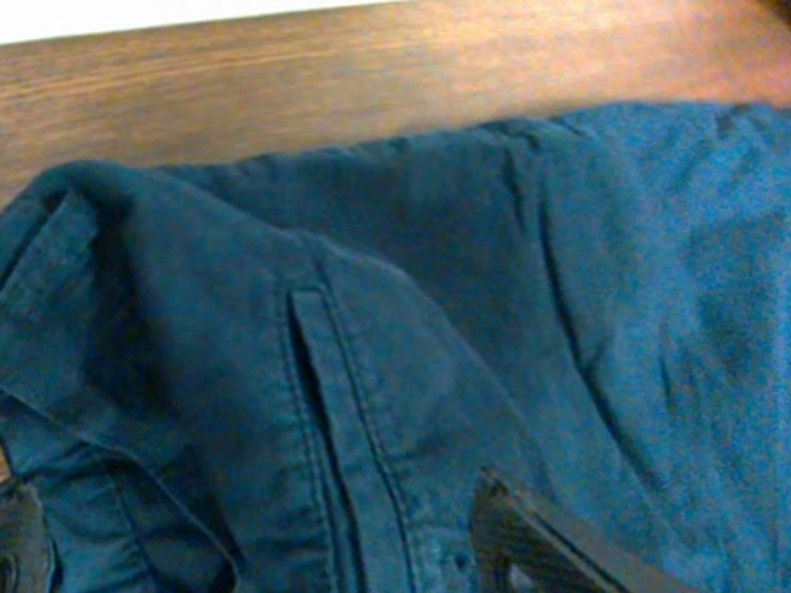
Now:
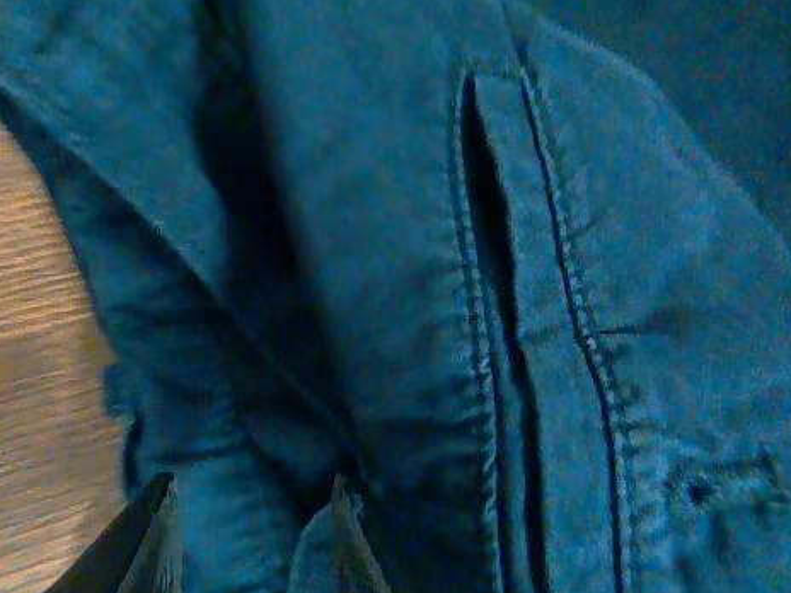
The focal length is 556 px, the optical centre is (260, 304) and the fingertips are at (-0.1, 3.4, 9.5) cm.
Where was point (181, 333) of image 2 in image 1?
[87, 484]
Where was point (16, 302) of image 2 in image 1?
out of view
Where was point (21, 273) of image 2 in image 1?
out of view
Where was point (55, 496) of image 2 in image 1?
out of view
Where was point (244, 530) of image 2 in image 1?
out of view
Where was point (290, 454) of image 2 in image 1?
[184, 573]
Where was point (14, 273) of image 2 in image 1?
out of view
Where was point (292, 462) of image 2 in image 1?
[186, 579]
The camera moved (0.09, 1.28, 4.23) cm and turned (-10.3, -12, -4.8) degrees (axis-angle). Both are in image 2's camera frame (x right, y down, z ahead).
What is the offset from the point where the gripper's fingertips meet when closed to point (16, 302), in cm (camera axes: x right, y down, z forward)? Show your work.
Match in image 1: out of view, so can't triangulate
Depth ≈ 13.6 cm
Right of the camera = (x − centre x) × depth ÷ focal length = (16 − 260) × 13.6 ÷ 556 = -6.0 cm
Down from the camera = (y − centre y) × depth ÷ focal length = (302 − 304) × 13.6 ÷ 556 = 0.0 cm
From the fingertips = (right, down, depth) − fingertips = (-6.0, 0.0, 13.6) − (-0.1, 3.4, 9.5) = (-5.9, -3.4, 4.1) cm
Between the fingers? no
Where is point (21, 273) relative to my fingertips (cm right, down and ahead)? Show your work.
Match in image 1: out of view, so can't triangulate
Depth ≈ 13.7 cm
Right of the camera = (x − centre x) × depth ÷ focal length = (21 − 260) × 13.7 ÷ 556 = -5.9 cm
Down from the camera = (y − centre y) × depth ÷ focal length = (273 − 304) × 13.7 ÷ 556 = -0.8 cm
From the fingertips = (right, down, depth) − fingertips = (-5.9, -0.8, 13.7) − (-0.1, 3.4, 9.5) = (-5.8, -4.2, 4.2) cm
Between the fingers? no
